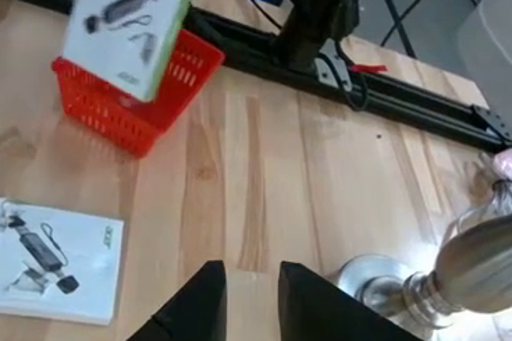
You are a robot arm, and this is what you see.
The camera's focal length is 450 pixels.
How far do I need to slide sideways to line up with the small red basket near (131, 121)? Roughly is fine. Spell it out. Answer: left by eighty-nine millimetres
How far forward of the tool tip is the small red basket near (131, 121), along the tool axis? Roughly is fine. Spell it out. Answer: three hundred seven millimetres
